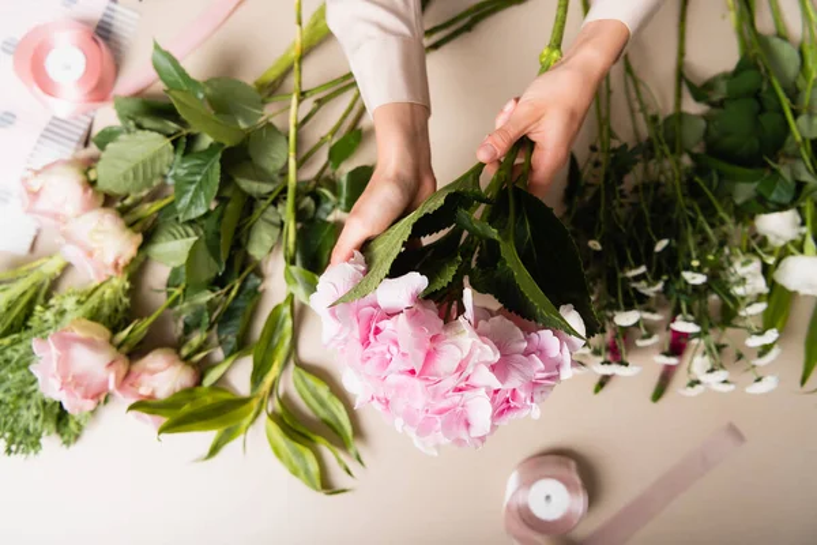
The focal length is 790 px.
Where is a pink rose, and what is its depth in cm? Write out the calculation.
Position in the image: (78, 365)
Opposite edges: (31, 371), (127, 360)
Size in pixels = sqrt((127 - 31)^2 + (371 - 360)^2) = 97 px
True size ≈ 8.0 cm
Depth = focal length * true size / size in pixels = 790 * 8.0 / 97 = 65.2 cm
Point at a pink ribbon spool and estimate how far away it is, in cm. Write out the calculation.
Position in the image: (66, 67)
Opposite edges: (21, 40), (109, 94)
Size in pixels = sqrt((109 - 21)^2 + (94 - 40)^2) = 103 px
True size ≈ 9.3 cm
Depth = focal length * true size / size in pixels = 790 * 9.3 / 103 = 71.3 cm
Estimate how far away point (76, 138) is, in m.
0.733
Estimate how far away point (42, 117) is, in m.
0.735
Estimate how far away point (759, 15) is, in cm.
72.4
